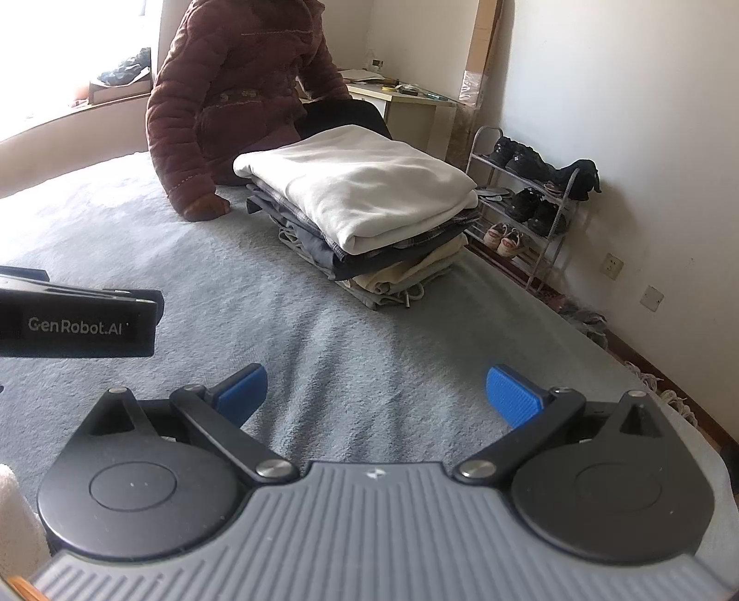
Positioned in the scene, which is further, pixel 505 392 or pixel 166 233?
pixel 166 233

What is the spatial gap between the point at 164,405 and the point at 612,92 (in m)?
1.396

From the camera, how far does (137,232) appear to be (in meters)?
0.496

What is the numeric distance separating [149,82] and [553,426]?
1.984 metres

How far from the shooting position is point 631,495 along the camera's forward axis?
0.129ft

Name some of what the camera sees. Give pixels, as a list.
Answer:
- wire shoe rack [570,186]

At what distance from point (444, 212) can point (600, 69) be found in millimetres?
1095

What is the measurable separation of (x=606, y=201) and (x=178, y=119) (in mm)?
1326

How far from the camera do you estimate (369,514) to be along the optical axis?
46 millimetres

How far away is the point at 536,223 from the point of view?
1075 millimetres

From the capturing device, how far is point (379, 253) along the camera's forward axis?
1.224 ft

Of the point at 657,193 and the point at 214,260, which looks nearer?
the point at 214,260

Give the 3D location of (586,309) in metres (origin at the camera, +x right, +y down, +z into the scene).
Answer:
(0.862, 0.092, 1.191)

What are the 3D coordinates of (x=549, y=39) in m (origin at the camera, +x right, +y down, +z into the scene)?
(0.691, -0.963, 0.943)

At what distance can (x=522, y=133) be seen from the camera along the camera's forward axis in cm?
119.6

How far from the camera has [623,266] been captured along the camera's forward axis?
102.4 centimetres

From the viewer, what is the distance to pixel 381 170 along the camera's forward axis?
395 mm

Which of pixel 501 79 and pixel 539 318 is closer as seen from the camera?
pixel 539 318
